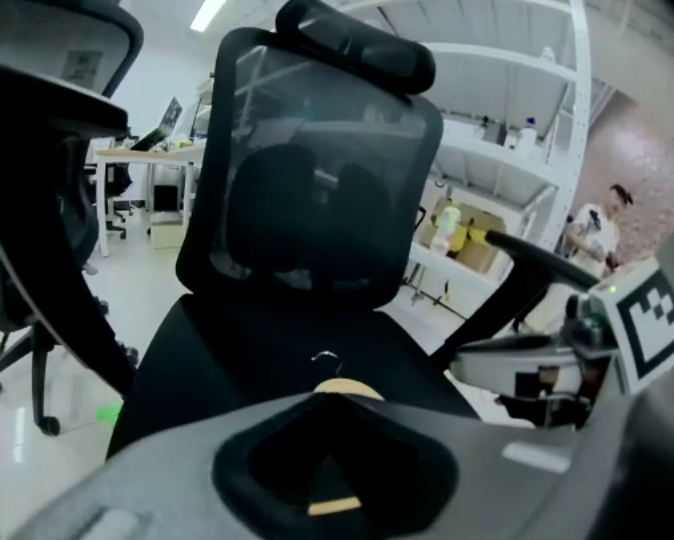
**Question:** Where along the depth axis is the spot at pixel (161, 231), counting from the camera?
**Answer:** 1.170 meters.

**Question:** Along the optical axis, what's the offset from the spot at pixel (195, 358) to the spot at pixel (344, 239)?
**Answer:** 0.191 meters.

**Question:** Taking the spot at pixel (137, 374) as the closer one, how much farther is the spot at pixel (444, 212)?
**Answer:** 0.505 meters.

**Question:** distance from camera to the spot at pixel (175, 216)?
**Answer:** 1.293 meters.

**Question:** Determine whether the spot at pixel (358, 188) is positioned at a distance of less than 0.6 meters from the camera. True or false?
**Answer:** True.

